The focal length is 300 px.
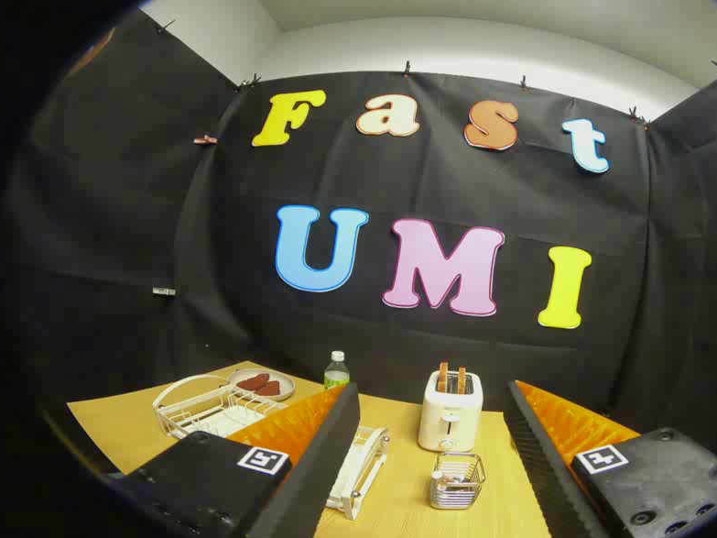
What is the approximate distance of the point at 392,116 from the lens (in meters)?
0.96

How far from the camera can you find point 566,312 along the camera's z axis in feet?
2.52

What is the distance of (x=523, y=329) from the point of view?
797mm

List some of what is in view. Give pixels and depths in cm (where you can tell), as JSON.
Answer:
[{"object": "small bottle", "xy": [337, 371], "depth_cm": 64.6}, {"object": "white toaster", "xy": [449, 421], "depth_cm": 48.0}, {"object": "white dish rack", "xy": [358, 467], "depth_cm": 37.5}, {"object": "small metal wire basket", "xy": [455, 481]}, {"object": "larger white wire rack", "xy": [202, 409]}]

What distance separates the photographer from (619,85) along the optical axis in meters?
0.75

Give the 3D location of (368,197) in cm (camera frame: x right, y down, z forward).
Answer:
(2.5, -26.1, 94.0)

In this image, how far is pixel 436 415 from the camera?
0.50 meters

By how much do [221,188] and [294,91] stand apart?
1.831 ft

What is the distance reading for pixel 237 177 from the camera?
3.531 ft

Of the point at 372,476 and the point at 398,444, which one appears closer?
the point at 372,476

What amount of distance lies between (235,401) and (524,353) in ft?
2.75

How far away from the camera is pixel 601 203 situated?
0.75 meters

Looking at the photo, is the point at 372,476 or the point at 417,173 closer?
the point at 372,476

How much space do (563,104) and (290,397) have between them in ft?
4.95

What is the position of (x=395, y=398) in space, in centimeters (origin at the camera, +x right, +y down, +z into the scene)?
(9.4, 47.1, 87.3)

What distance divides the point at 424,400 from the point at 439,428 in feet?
0.24

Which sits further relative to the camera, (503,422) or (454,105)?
(454,105)

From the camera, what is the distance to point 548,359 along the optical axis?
768mm
